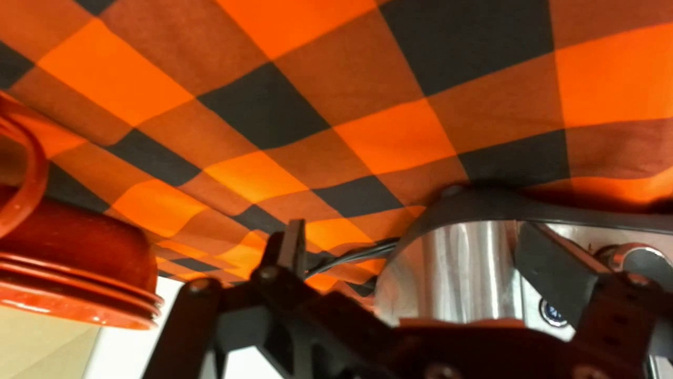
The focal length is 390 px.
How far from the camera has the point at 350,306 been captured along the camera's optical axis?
9.4cm

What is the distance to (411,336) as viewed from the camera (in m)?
0.092

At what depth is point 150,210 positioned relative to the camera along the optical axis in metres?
0.240

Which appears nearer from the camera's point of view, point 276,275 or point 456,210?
point 276,275

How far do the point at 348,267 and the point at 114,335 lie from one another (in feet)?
2.133

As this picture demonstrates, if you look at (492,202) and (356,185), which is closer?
(492,202)

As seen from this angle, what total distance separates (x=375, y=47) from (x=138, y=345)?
2.635 feet

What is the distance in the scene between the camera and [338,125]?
0.512ft

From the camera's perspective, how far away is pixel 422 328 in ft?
0.318

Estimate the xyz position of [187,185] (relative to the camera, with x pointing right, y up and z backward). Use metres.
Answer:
(-0.084, 0.003, -0.219)

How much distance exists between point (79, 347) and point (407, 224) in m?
0.770

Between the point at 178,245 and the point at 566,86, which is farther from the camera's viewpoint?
the point at 178,245

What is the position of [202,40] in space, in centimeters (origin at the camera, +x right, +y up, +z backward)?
(-4.3, 4.9, -12.5)

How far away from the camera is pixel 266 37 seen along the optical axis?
121 millimetres

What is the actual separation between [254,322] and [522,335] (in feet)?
0.235

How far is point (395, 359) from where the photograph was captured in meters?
0.076

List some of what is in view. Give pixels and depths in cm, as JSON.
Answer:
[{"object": "red cup", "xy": [78, 237], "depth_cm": 22.0}, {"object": "knob", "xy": [644, 258], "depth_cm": 14.3}]

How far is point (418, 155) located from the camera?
169 mm
